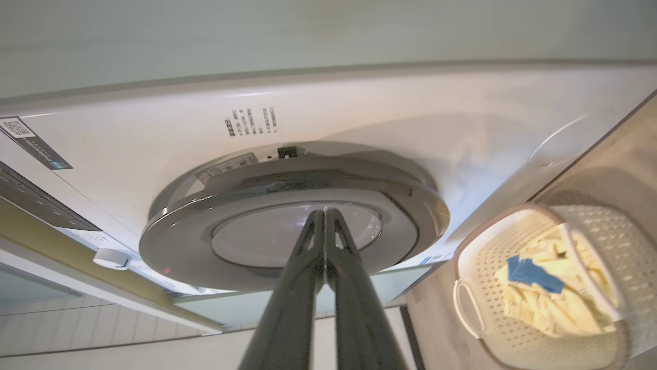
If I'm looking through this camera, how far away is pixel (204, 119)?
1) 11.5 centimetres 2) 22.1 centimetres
2

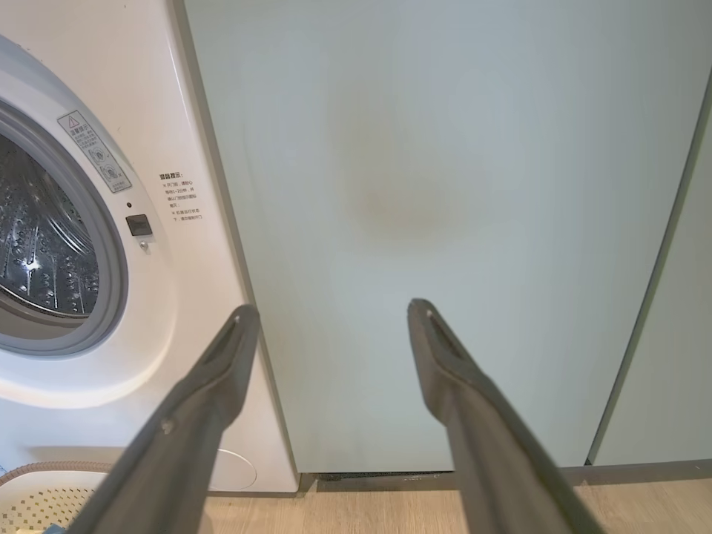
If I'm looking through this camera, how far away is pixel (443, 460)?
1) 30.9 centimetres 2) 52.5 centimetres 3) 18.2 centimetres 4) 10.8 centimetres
2

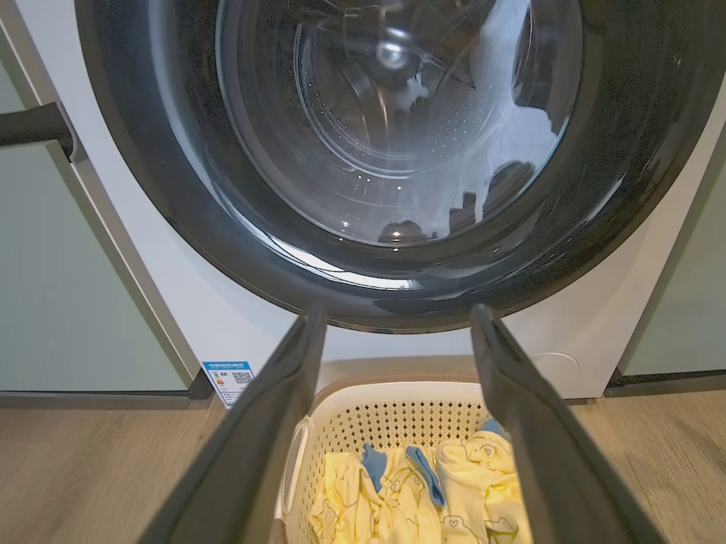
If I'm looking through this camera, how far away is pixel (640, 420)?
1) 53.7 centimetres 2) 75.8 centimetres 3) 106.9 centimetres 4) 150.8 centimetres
1

